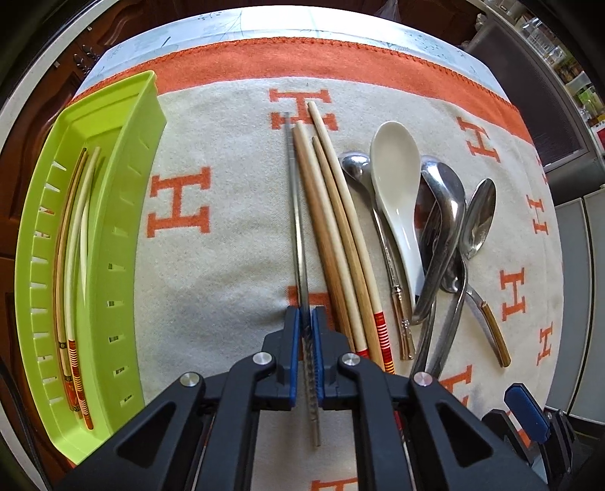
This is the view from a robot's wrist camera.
Along the viewing direction, how far away is the surface at (382, 212)? Use cm. Digits only.

13.8

Find the depth of the white ceramic spoon at pixel (397, 189). Use cm. Digits only.

13.0

Of the surface at (167, 118) and the surface at (346, 382), which one is farther from the camera?

surface at (167, 118)

I want to know how far the thin metal chopstick at pixel (297, 212) is from the camera. Use cm. Digits only.

13.6

Tell me the distance between the white ceramic spoon at pixel (397, 189) and the surface at (213, 379). Use cm. Digits only.

13.9

Give me the depth of the green slotted tray at pixel (125, 212). Use cm. Digits only.

10.8

Depth reading at the surface at (213, 379)? Use cm. Digits only.

7.3

